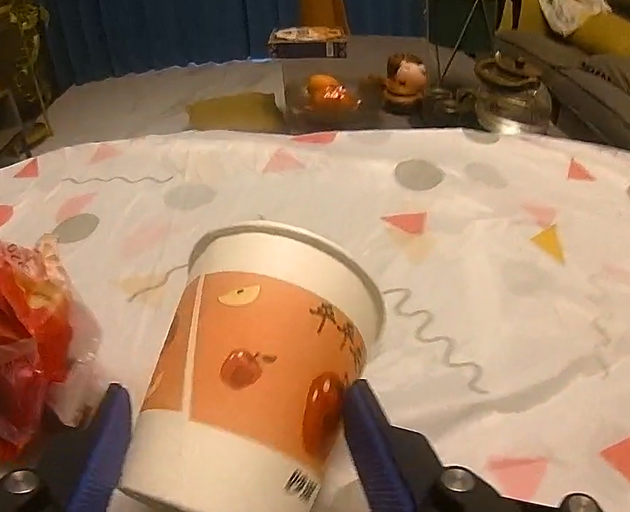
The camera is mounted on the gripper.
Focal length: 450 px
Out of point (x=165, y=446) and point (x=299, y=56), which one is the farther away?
Point (x=299, y=56), by depth.

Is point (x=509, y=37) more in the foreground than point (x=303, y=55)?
no

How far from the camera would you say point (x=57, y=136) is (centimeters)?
Close to 195 cm.

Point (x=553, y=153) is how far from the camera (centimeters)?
32 cm or so.

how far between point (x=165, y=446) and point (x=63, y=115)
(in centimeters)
Just about 266 cm.

